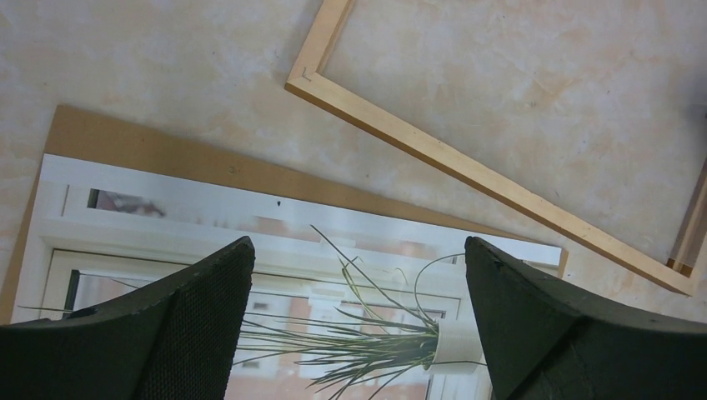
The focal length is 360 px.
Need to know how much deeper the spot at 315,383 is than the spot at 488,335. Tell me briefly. The gap is 5.7 inches.
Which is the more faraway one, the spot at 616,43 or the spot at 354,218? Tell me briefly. Looks like the spot at 616,43.
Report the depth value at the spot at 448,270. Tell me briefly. Estimated at 11.6 inches.
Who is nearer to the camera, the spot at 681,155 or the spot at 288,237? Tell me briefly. The spot at 288,237 is closer.
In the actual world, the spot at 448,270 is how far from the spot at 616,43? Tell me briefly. Looks like 10.6 inches.
